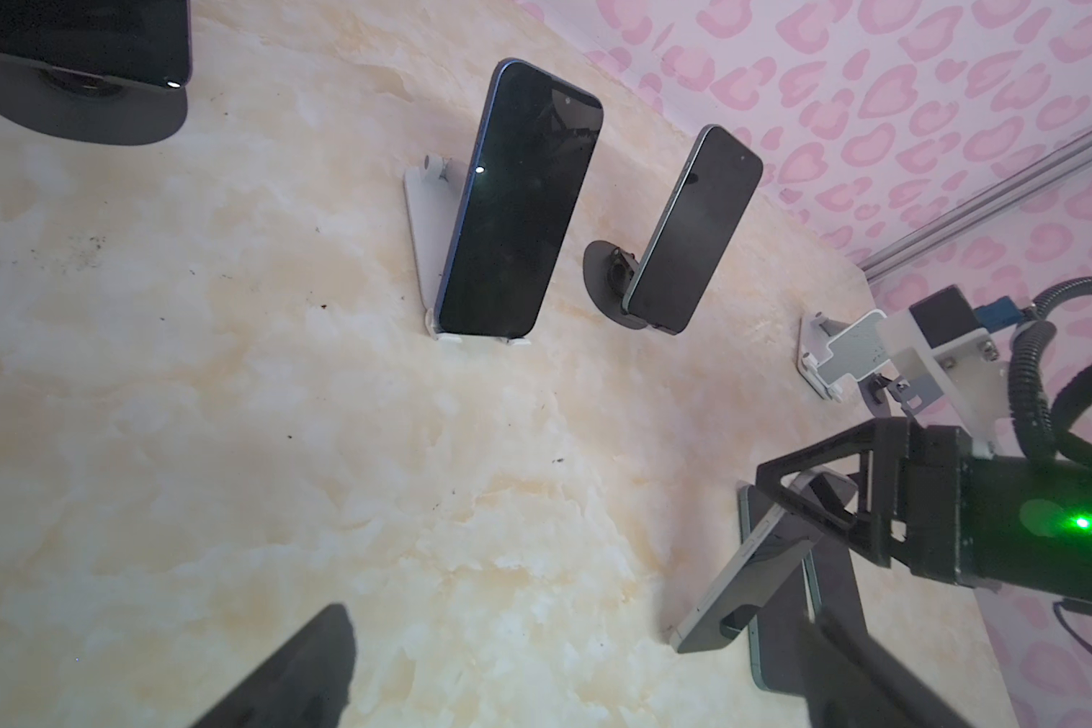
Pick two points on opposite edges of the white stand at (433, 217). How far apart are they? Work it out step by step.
Real size ≈ 12.2 cm
Endpoints: (431, 334), (435, 154)
Size in the image = √((435 - 431)² + (334 - 154)²) = 180 px
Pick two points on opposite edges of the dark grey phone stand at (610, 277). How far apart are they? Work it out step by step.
Real size ≈ 7.9 cm
Endpoints: (604, 241), (620, 324)
Size in the image = √((620 - 604)² + (324 - 241)²) = 85 px
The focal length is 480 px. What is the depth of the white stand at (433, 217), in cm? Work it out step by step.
Depth = focal length × real size / size in the image = 480 × 12.2 / 180 = 32.5 cm
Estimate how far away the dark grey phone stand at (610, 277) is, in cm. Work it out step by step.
Depth = focal length × real size / size in the image = 480 × 7.9 / 85 = 44.6 cm
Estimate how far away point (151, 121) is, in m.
0.257
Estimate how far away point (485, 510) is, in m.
0.286
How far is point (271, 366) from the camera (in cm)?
24.8
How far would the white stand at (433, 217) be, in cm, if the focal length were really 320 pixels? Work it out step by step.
Depth = focal length × real size / size in the image = 320 × 12.2 / 180 = 21.7 cm
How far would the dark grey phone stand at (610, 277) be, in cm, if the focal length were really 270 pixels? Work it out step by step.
Depth = focal length × real size / size in the image = 270 × 7.9 / 85 = 25.1 cm
